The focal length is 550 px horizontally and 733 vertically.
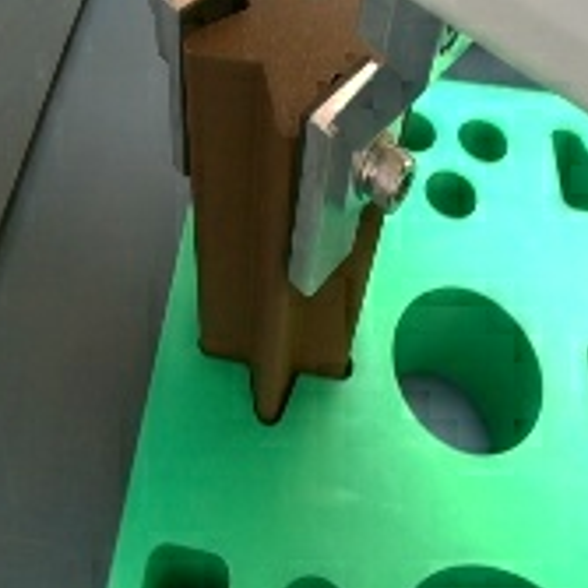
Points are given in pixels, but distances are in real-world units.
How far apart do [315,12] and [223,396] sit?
10.5 centimetres

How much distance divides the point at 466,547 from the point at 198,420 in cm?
9.4

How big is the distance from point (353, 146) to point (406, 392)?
15.3cm

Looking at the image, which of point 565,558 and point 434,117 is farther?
point 434,117

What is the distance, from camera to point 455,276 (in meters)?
0.23

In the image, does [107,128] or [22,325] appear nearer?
[22,325]

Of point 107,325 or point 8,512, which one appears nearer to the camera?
point 8,512

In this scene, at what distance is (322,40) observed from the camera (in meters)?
0.14

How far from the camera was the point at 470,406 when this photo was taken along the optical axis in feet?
0.84

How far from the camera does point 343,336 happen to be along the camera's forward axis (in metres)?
0.18

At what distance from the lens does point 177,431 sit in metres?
0.19

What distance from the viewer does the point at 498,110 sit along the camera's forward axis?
0.910ft

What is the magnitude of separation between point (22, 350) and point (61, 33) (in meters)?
0.19

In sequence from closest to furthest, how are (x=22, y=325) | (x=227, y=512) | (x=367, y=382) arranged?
(x=227, y=512) → (x=367, y=382) → (x=22, y=325)

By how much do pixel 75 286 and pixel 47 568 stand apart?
0.11 meters

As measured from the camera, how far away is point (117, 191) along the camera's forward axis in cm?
30.8

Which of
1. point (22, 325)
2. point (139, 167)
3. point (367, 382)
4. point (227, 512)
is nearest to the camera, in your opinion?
point (227, 512)

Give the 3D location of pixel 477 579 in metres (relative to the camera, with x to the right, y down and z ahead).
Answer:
(0.059, 0.070, 0.187)

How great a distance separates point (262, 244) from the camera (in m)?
0.15

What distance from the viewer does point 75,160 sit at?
1.041ft

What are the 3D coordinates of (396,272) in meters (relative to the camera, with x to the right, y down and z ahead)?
(0.041, -0.006, 0.231)

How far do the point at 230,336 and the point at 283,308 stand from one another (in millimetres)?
40

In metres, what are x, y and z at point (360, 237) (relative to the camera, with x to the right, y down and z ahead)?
(0.018, -0.012, 0.156)
